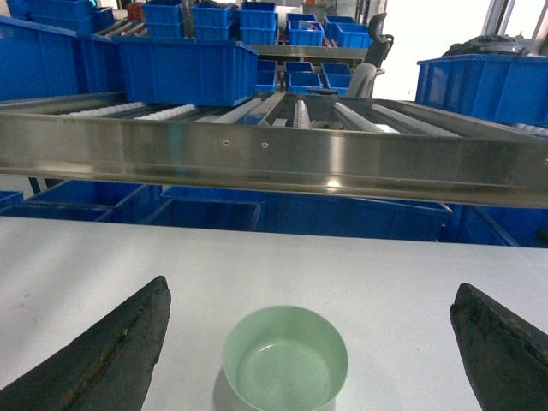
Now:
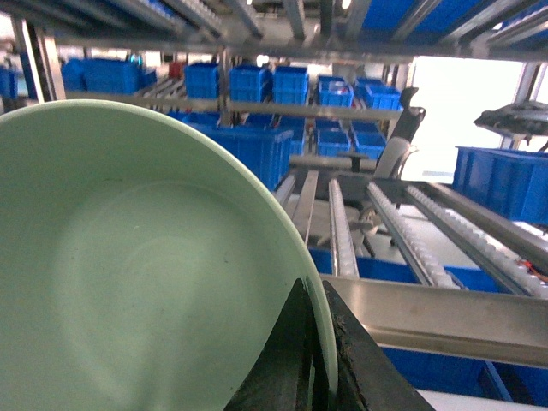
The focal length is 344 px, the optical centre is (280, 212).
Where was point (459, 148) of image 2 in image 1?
[420, 63]
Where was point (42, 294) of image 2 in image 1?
out of view
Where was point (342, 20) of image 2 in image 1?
out of view
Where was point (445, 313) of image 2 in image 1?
[389, 162]
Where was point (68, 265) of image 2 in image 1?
out of view
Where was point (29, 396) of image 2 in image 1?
out of view
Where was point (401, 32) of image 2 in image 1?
out of view
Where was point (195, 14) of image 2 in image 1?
out of view
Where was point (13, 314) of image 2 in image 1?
out of view
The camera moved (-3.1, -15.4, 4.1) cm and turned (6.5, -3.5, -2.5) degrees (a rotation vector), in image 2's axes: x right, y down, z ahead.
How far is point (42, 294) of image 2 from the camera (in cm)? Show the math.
Same point in image 1: out of view, so can't triangulate
Depth by eye ≈ 12.4 cm
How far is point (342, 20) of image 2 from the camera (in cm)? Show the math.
Same point in image 1: out of view, so can't triangulate
Depth by eye ≈ 110.8 cm
